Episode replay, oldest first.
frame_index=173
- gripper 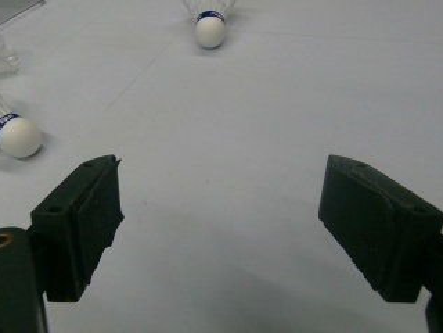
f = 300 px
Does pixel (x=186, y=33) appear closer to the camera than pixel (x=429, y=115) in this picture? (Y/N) N
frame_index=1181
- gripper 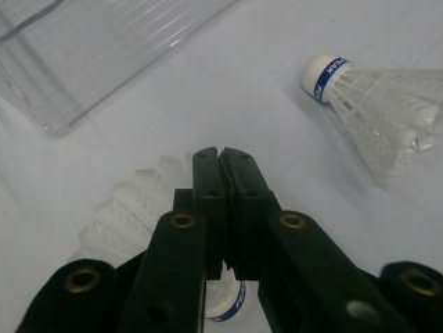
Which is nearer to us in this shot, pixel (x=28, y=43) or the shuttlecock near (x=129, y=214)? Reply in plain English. The shuttlecock near (x=129, y=214) is in front.
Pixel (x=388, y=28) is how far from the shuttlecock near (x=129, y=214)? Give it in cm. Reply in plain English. I'd say 21.1 centimeters.
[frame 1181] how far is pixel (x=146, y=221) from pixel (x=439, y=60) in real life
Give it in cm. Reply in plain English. About 21.2 centimeters.
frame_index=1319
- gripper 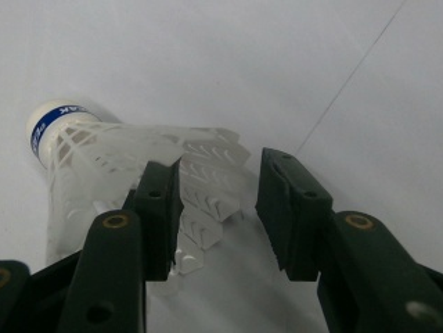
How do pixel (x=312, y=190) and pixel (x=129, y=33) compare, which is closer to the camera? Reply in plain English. Pixel (x=312, y=190).
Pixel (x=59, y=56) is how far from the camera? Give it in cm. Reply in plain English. The camera is 13.4 centimeters from pixel (x=59, y=56).
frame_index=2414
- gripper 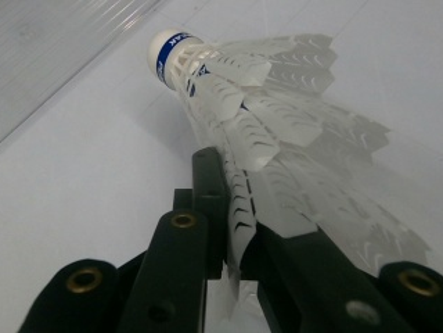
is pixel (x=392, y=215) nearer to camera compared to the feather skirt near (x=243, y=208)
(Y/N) N
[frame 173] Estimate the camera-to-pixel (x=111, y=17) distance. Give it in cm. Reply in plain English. That's 33.2 centimeters.
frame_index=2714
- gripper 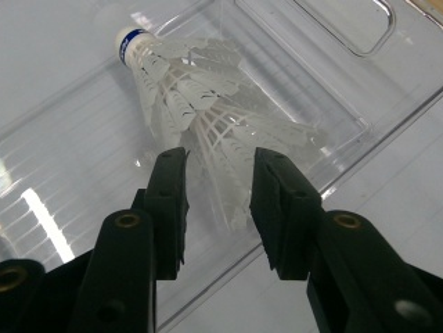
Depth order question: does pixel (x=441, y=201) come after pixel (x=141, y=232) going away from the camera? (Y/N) Y
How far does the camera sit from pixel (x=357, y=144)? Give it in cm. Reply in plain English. The camera is 19.9 centimeters from pixel (x=357, y=144).
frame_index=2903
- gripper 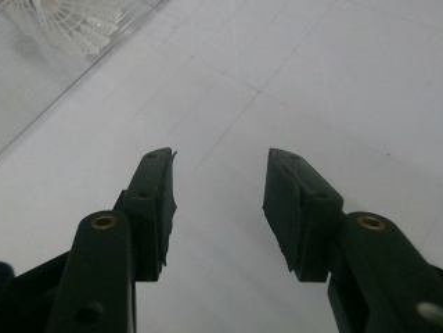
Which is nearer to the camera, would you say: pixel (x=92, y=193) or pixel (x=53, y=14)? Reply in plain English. Pixel (x=92, y=193) is closer.
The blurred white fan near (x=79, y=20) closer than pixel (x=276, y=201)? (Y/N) N
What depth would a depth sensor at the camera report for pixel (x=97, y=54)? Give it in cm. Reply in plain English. Somewhere near 23.4 centimeters.
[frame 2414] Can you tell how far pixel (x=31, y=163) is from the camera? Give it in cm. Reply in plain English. It's about 17.4 centimeters away.
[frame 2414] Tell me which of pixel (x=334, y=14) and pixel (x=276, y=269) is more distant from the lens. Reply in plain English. Pixel (x=334, y=14) is further away.
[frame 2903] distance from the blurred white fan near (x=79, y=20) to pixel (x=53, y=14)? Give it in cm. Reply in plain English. That's roughly 3.3 centimeters.
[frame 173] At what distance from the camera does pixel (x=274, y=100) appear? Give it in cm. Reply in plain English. Somewhere near 20.9 centimeters.
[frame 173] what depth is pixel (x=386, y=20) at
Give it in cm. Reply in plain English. Pixel (x=386, y=20) sits about 27.4 centimeters away.
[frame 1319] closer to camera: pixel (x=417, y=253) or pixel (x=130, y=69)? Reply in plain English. It's pixel (x=417, y=253).
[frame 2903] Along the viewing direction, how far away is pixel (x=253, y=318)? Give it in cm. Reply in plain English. About 15.2 centimeters from the camera.
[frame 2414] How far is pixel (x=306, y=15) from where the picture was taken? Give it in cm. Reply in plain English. I'd estimate 19.5 centimeters.
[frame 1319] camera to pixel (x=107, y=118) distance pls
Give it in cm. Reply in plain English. I'd say 12.6 centimeters.
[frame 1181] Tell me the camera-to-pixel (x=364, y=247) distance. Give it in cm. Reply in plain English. Around 16.5 centimeters.
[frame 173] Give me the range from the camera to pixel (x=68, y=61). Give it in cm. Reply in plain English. 27.2 centimeters from the camera.
